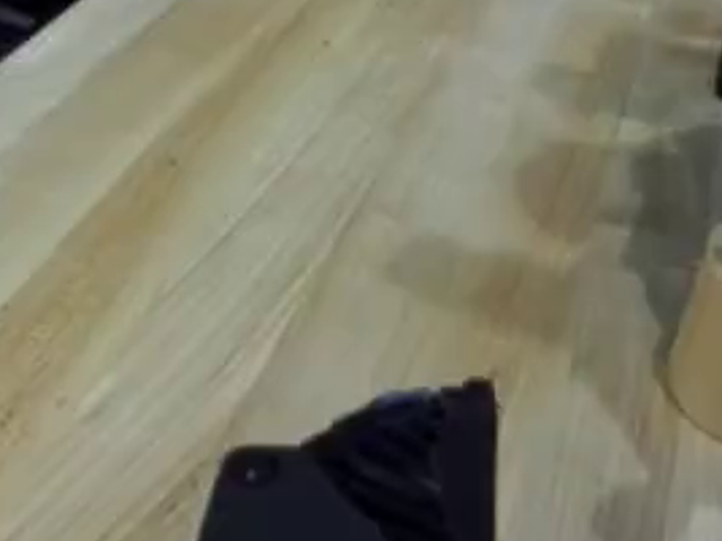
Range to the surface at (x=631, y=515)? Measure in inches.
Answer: roughly 11.2in
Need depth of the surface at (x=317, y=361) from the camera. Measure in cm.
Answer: roughly 33.3cm
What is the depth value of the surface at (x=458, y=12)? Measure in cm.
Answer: roughly 52.7cm
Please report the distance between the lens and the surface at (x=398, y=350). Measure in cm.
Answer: roughly 33.7cm
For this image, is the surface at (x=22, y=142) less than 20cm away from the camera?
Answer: no
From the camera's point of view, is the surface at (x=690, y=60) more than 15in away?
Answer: yes
